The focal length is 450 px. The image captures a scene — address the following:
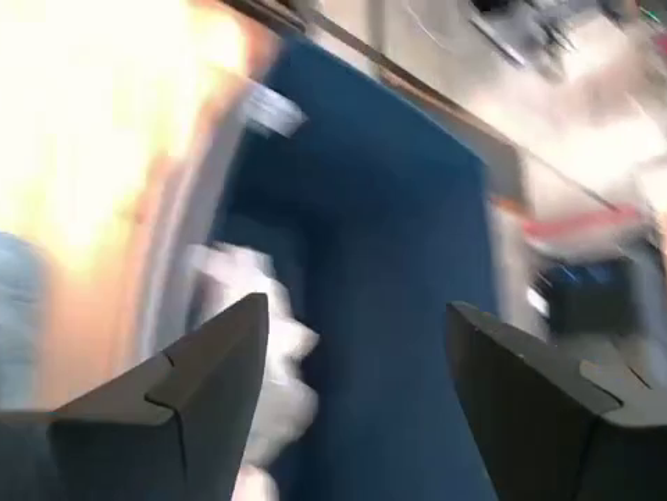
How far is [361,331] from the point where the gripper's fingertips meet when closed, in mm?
396

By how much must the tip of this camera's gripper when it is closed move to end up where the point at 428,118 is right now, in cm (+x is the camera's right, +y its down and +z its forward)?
(7.4, -12.8, 27.0)

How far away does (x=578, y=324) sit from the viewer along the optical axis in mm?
2412

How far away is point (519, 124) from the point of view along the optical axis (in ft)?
9.80

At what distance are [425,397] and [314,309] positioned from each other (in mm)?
167

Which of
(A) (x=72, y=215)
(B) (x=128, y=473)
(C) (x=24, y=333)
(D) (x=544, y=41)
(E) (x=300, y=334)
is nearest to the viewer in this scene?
(B) (x=128, y=473)

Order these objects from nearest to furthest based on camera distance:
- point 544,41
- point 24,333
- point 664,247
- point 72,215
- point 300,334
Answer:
point 24,333 → point 72,215 → point 300,334 → point 664,247 → point 544,41

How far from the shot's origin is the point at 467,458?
1.356 ft

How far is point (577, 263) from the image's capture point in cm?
248.9

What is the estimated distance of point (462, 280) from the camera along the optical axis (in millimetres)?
440

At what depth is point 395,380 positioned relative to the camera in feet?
1.54

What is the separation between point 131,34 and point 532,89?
3367 mm

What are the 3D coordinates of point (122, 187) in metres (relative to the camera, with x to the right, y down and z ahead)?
(-0.216, -0.065, 0.452)

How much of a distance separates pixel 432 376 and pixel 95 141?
0.41 metres

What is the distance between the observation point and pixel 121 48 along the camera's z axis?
1.575 ft

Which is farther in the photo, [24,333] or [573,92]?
[573,92]

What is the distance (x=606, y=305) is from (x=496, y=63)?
1642 mm

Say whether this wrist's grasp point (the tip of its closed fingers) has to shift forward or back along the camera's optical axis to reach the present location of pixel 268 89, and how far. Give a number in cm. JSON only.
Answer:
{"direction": "forward", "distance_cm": 21.6}

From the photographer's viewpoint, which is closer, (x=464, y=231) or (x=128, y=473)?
(x=128, y=473)

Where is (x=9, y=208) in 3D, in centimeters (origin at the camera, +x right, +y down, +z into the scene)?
(-28.3, -3.7, 37.6)

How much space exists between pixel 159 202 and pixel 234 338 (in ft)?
1.43

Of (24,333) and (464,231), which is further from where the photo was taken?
(464,231)

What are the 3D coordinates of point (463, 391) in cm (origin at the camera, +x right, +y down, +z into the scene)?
(2.8, 3.0, 9.7)

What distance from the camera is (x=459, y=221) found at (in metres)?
0.45

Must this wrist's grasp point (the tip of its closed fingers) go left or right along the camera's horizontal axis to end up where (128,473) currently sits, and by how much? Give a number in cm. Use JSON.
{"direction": "left", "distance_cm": 2.5}

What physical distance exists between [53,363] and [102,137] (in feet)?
0.74

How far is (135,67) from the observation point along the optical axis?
0.49 m
